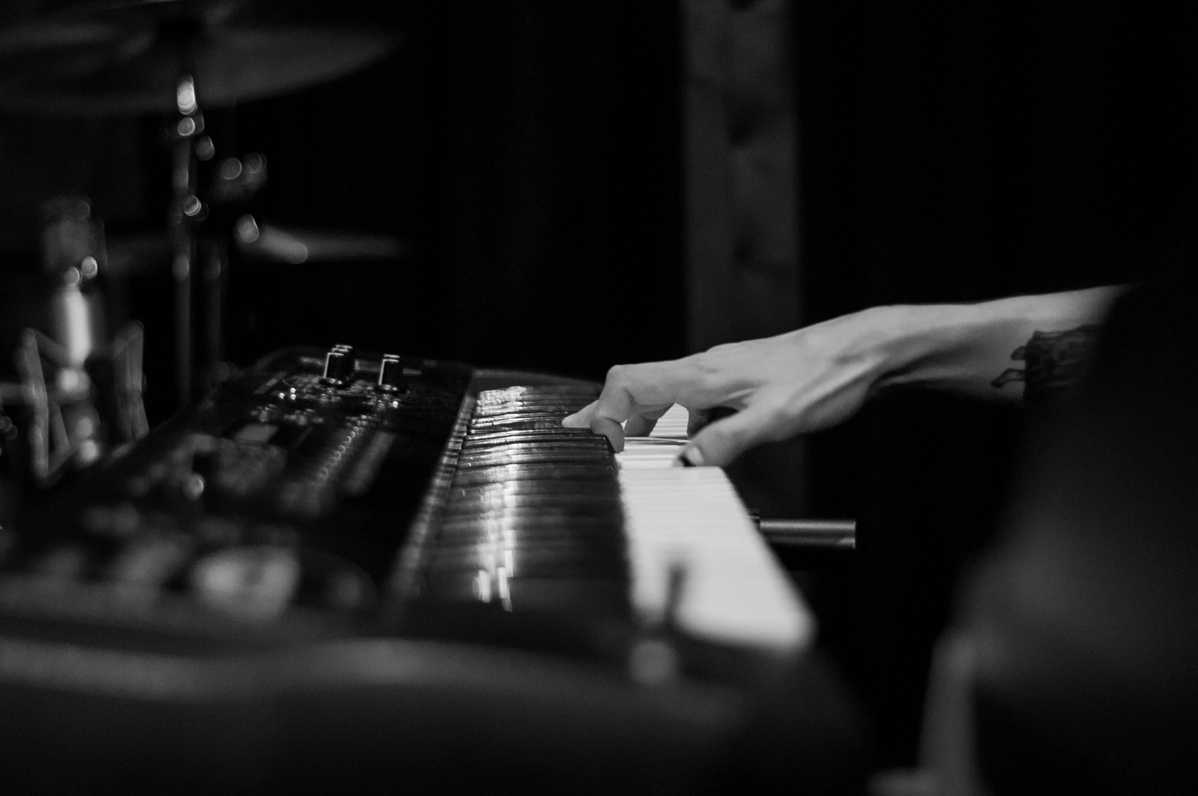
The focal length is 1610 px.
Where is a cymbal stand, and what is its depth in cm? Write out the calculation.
Pixel: (184, 225)
Edge pixels: (182, 405), (187, 75)
Size in pixels = √((187 - 182)² + (405 - 75)²) = 330 px
Real size ≈ 38.5 cm
Distance from the camera = focal length × real size / size in pixels = 1610 × 38.5 / 330 = 187.8 cm
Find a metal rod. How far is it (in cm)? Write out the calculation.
Pixel: (810, 532)
Edge pixels: (757, 527), (855, 535)
Size in pixels = √((855 - 757)² + (535 - 527)²) = 98 px
Real size ≈ 6.4 cm
Distance from the camera = focal length × real size / size in pixels = 1610 × 6.4 / 98 = 105.1 cm
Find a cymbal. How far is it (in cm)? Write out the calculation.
Pixel: (259, 247)
Edge pixels: (108, 252), (405, 242)
Size in pixels = √((405 - 108)² + (252 - 242)²) = 297 px
Real size ≈ 36.5 cm
Distance from the camera = focal length × real size / size in pixels = 1610 × 36.5 / 297 = 197.9 cm
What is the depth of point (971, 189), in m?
1.745
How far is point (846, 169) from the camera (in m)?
1.861
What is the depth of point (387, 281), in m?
2.290
